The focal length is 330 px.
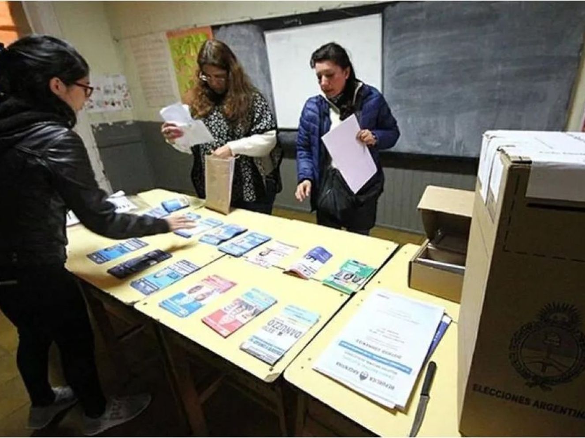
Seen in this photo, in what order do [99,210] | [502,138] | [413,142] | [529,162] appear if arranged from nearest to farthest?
1. [529,162]
2. [502,138]
3. [99,210]
4. [413,142]

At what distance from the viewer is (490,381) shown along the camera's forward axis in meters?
0.52

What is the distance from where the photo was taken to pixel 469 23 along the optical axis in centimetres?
197

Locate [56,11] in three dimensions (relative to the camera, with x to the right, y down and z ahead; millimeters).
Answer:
(-2152, -1893, 3037)

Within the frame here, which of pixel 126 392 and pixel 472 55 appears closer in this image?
pixel 126 392

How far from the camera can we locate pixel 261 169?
66.3 inches

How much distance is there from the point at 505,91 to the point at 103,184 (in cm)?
350

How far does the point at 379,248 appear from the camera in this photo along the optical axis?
1160 mm

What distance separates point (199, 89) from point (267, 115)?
1.17ft

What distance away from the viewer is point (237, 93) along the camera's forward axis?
156 centimetres

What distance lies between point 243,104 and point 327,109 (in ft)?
1.30

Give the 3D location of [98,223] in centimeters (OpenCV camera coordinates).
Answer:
(-58, 1, 100)

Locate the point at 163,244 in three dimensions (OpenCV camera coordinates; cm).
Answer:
(-50, 10, 130)

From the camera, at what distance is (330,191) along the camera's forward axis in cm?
152

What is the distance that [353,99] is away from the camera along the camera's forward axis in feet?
4.70

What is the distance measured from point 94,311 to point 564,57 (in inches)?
106

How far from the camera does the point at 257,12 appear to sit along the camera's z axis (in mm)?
2692

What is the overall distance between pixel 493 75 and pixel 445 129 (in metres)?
0.40

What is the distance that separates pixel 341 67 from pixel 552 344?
120 cm

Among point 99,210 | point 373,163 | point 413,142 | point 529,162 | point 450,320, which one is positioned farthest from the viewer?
point 413,142

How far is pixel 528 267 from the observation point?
44 cm

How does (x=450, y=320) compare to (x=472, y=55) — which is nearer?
(x=450, y=320)

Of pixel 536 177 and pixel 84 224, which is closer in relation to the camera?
pixel 536 177
